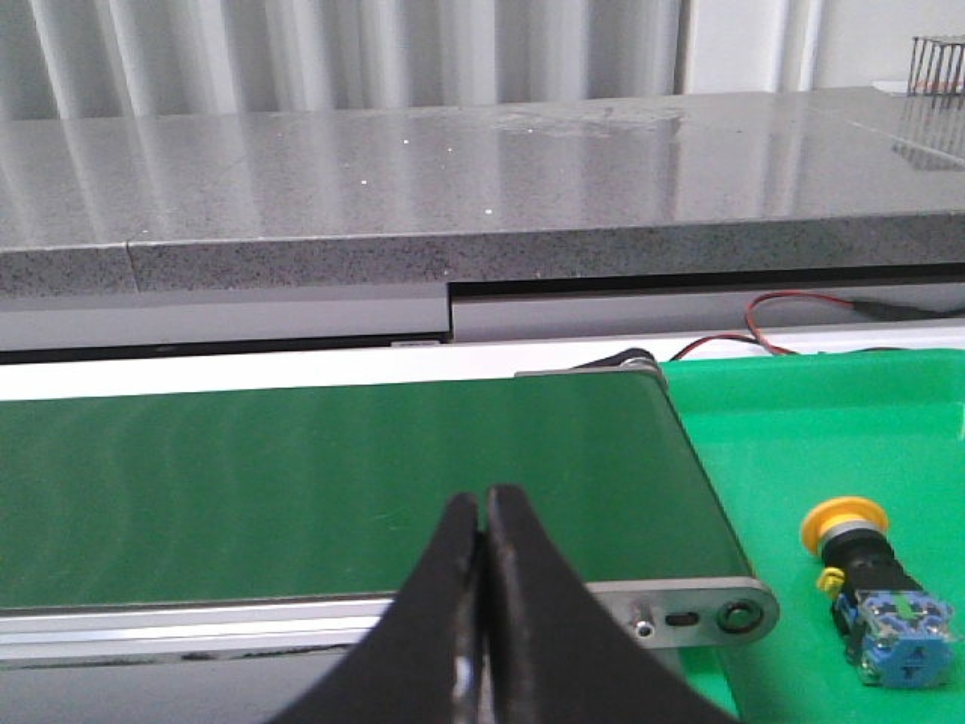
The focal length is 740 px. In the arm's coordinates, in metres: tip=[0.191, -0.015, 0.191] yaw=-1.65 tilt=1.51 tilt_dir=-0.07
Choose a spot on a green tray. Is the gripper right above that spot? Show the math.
Green tray: at (792, 433)
Going straight down, the gripper lands: below the image
Gap right in the image ~ 0.175 m
Gap up in the image ~ 0.297 m
Image right, in the arm's axes = (cos(yaw), sin(yaw)) = (cos(-1.65), sin(-1.65)) = (-0.079, -0.997)
Image up, in the arm's axes = (-sin(yaw), cos(yaw)) = (0.997, -0.079)
Move = gap right * image right + gap up * image up = 0.175 * (-0.079, -0.997) + 0.297 * (0.997, -0.079) = (0.282, -0.198) m
New position = tip + move = (0.191, -0.015) + (0.282, -0.198) = (0.473, -0.213) m
Length of the move = sqrt(0.282**2 + (-0.198)**2) = 0.345 m
Lined up (within 0.02 m)? 0.345 >= 0.02, so no
